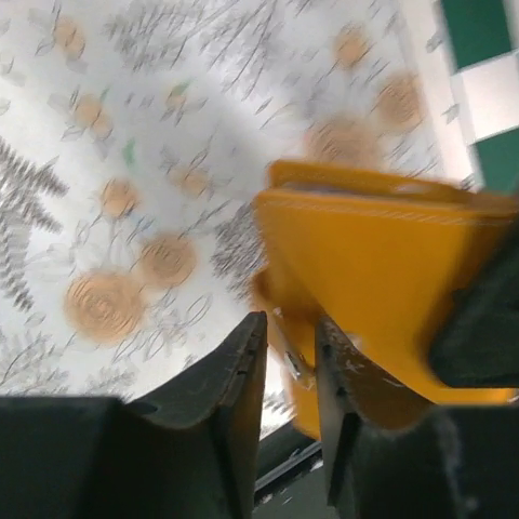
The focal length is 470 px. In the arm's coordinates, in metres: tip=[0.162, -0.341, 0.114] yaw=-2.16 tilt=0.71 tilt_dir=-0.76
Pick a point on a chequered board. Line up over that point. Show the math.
Chequered board: at (514, 38)
Spot straight below the gripper: (288, 322)
Offset right in the image ≈ 0.130 m
Offset up in the image ≈ 0.118 m
Image right, in the arm's axes = (cos(yaw), sin(yaw)) = (cos(-2.16), sin(-2.16)) = (-0.556, -0.831)
Image up, in the arm's axes = (-sin(yaw), cos(yaw)) = (0.831, -0.556)
Move = offset right × image right + offset up × image up = 0.130 × (-0.556, -0.831) + 0.118 × (0.831, -0.556) = (0.026, -0.174) m
Target = tip + move = (0.162, -0.341) + (0.026, -0.174) = (0.188, -0.515) m
Distance to move = √(0.026² + (-0.174)²) = 0.176 m
Already lined up (within 0.02 m)? 0.176 ≥ 0.02, so no
